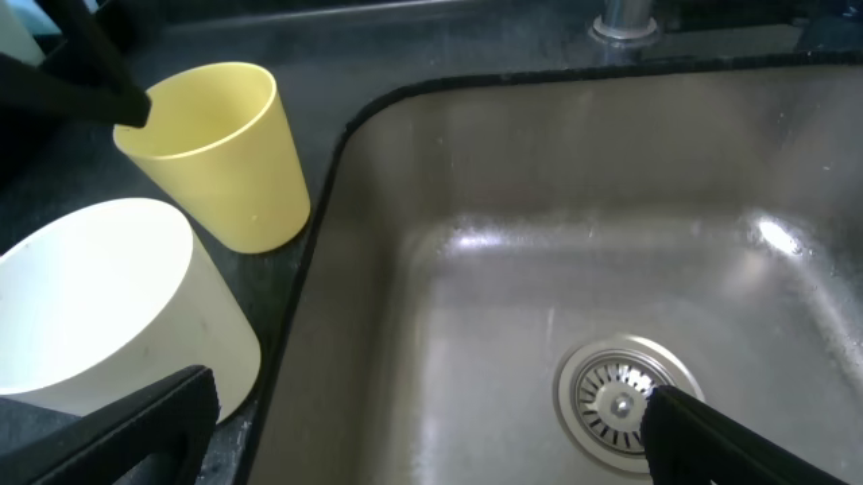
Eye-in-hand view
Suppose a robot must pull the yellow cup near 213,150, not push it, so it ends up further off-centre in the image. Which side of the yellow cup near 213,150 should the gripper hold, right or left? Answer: left
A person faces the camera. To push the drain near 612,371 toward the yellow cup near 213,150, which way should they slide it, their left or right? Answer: right
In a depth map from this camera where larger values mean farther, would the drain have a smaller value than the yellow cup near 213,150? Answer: no
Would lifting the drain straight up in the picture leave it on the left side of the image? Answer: no
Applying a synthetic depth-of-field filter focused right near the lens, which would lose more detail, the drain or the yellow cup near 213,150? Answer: the drain
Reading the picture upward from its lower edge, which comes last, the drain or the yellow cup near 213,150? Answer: the yellow cup
